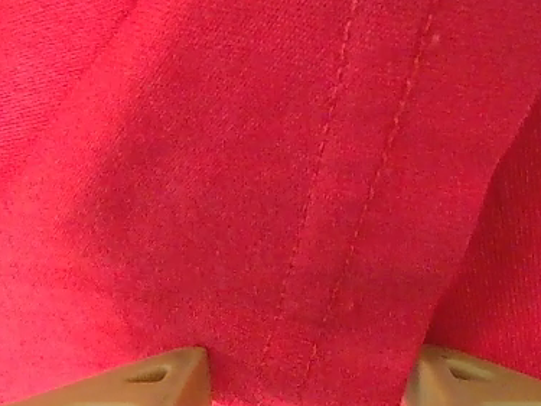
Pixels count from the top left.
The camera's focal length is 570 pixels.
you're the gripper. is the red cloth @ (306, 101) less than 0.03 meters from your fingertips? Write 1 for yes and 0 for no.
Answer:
0
